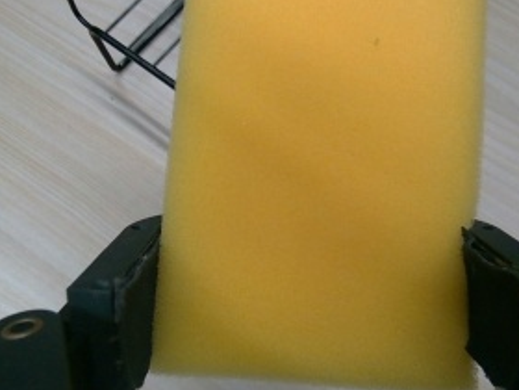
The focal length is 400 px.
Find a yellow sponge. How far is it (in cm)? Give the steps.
Position in the image: (323, 182)
Endpoints: (168, 182), (475, 193)
Apparent span = √((475 - 168)² + (193 - 182)²) = 307 px
Real span ≈ 6.8 cm
Distance from the camera = focal length · real span / apparent span = 400 · 6.8 / 307 = 8.9 cm
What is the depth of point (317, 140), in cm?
8.8
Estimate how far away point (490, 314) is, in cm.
7.8
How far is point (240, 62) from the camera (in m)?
0.088
